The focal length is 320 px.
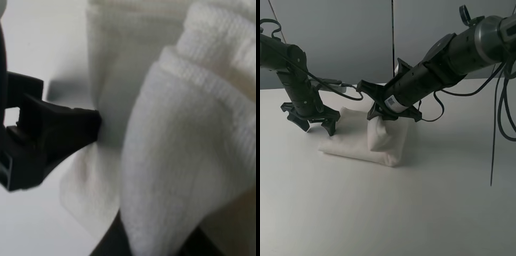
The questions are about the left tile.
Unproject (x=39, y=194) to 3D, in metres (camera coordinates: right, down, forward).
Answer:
(-0.084, 0.063, 0.315)

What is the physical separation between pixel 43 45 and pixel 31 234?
0.605ft

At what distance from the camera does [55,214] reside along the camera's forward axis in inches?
11.78

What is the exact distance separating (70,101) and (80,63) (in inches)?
1.30

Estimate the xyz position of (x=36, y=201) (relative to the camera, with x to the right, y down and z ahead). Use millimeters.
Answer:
(-87, 71, 319)

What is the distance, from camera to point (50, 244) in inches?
12.14

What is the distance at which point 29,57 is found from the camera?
0.30 metres

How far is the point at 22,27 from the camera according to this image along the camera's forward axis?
1.013 feet

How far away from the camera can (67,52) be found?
26.9 cm

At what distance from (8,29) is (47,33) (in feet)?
0.20

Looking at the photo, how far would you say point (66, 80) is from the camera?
273mm

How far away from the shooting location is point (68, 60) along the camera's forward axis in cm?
26.9

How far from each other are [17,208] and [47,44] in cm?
17.2

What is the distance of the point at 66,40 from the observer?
0.882 feet

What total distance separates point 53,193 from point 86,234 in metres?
0.05

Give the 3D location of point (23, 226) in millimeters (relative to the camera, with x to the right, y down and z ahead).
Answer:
(-106, 100, 340)

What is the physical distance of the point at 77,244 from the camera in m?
0.28
